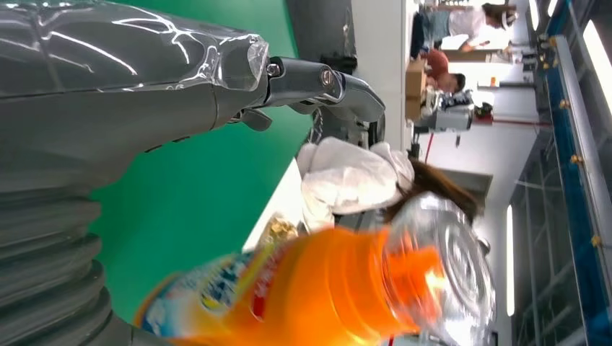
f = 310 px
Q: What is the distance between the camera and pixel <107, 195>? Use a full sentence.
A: From where the picture was taken, pixel <107, 195> is about 13.3 inches away.
